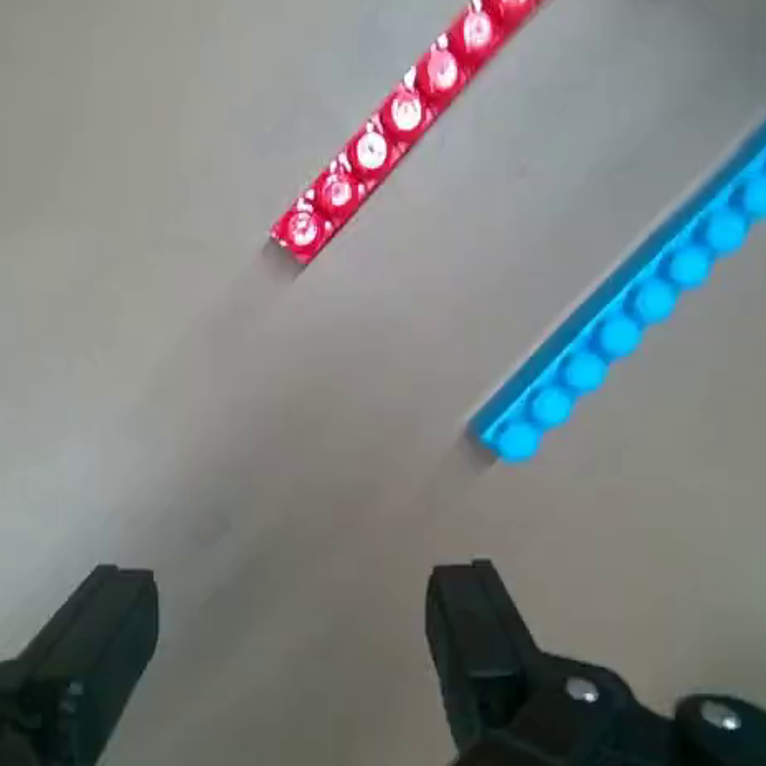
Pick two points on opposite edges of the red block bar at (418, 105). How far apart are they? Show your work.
Physical span ≈ 3.3 cm
Edges: (396, 86), (434, 120)
Apparent span = √((434 − 396)² + (120 − 86)²) = 51 px
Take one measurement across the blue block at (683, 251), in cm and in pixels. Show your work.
Physical span ≈ 4.6 cm
Edges: (659, 227), (707, 275)
Apparent span = √((707 − 659)² + (275 − 227)²) = 68 px
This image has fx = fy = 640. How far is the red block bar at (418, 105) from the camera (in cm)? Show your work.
Depth = focal length × physical span ÷ apparent span = 640 × 3.3 ÷ 51 = 41.4 cm
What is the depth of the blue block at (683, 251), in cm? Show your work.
Depth = focal length × physical span ÷ apparent span = 640 × 4.6 ÷ 68 = 43.3 cm
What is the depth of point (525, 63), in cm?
42.6
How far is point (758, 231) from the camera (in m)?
0.454
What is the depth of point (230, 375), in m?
0.455
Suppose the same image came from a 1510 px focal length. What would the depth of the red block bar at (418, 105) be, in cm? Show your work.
Depth = focal length × physical span ÷ apparent span = 1510 × 3.3 ÷ 51 = 97.7 cm
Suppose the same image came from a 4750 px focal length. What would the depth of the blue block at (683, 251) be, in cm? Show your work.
Depth = focal length × physical span ÷ apparent span = 4750 × 4.6 ÷ 68 = 321.3 cm
